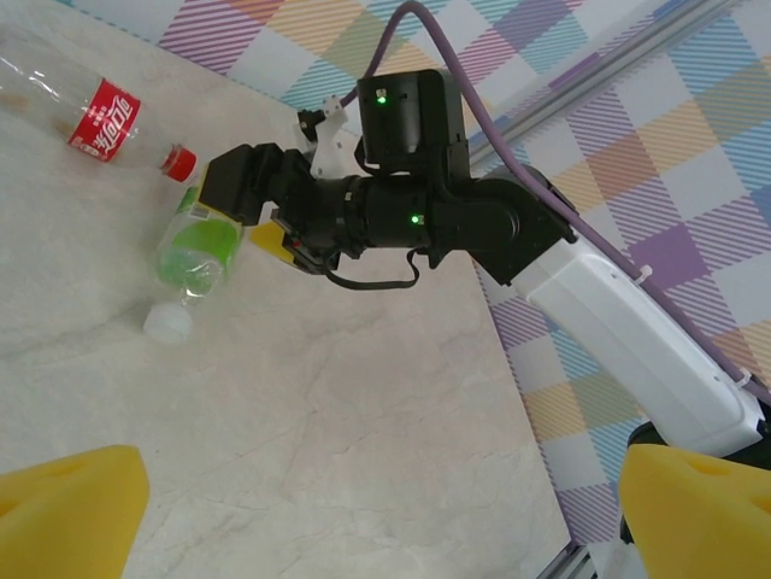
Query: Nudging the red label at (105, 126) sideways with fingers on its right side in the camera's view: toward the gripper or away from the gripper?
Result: away from the gripper
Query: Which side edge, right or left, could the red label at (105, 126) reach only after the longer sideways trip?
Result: right
